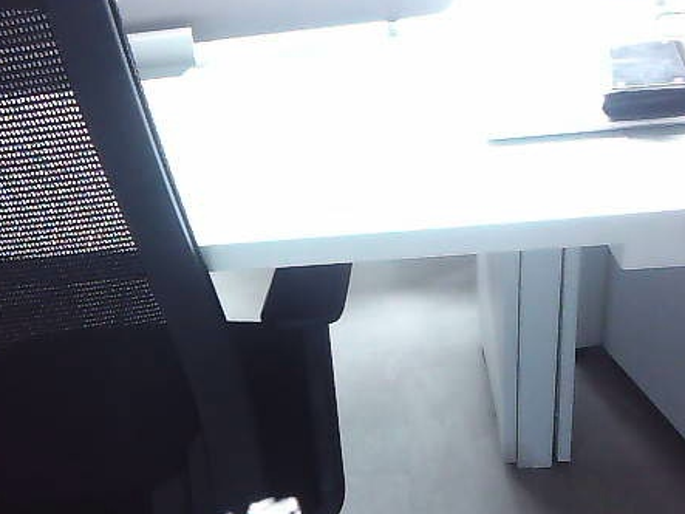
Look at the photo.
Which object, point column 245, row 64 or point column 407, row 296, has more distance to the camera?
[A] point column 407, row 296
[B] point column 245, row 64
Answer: A
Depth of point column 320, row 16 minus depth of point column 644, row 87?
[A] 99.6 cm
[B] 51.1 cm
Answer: B
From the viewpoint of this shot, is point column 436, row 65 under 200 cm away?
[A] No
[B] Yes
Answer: B
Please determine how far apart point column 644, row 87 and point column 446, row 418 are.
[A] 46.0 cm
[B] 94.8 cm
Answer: B
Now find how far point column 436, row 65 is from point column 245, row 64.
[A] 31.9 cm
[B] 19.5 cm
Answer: A
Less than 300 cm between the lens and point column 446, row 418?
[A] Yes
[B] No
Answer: A
